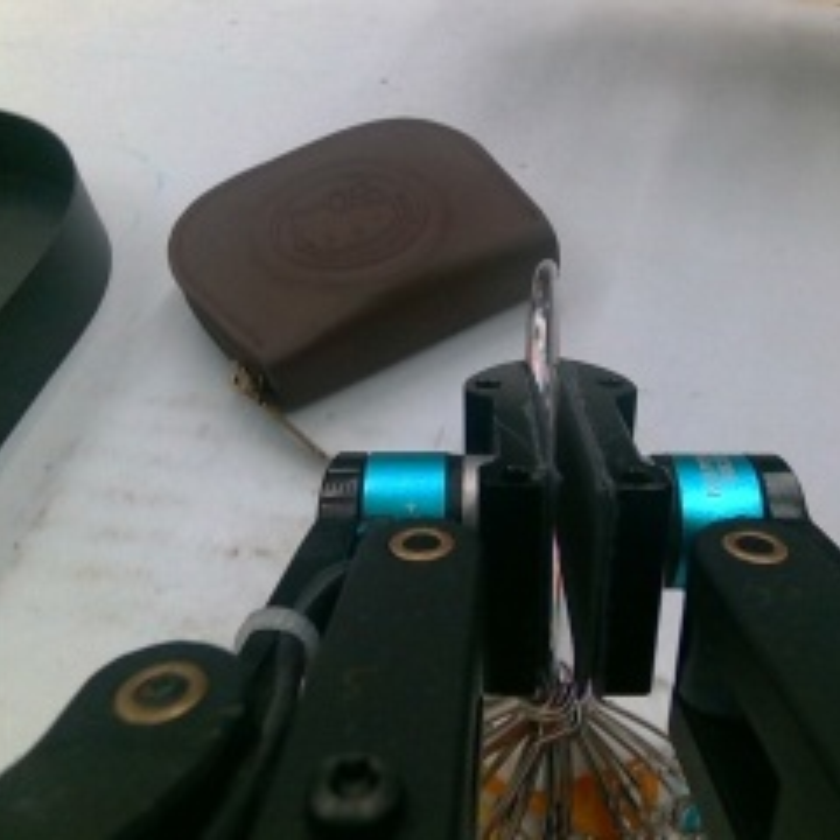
Q: How wide is the pouch where the fingers would close on it? Measure in cm. No need to be exact. Just the number.
A: 10
Q: So how far away from us is the pouch in this picture? Measure in cm. No need to be exact. Just the number.
A: 22
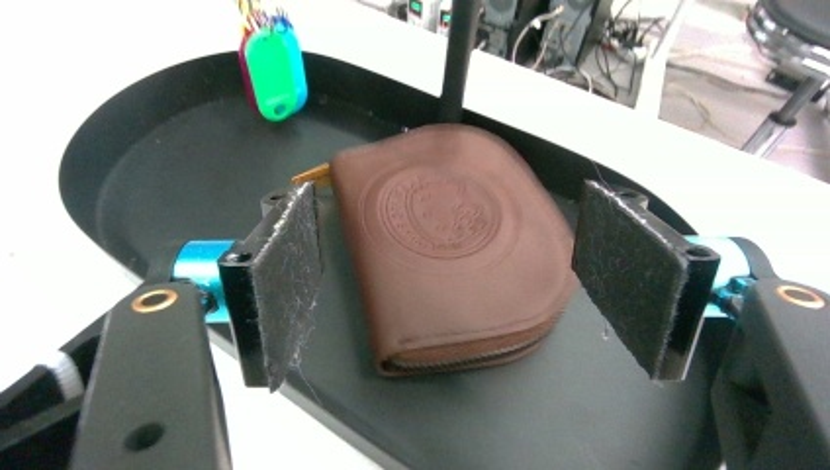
Q: How wide is the brown leather zip wallet where the fingers would close on it? Measure in cm. No need to be exact. Just the number.
A: 8
Q: So how far away from us is the brown leather zip wallet in this picture? Measure in cm. No need to be exact. Just the number.
A: 16
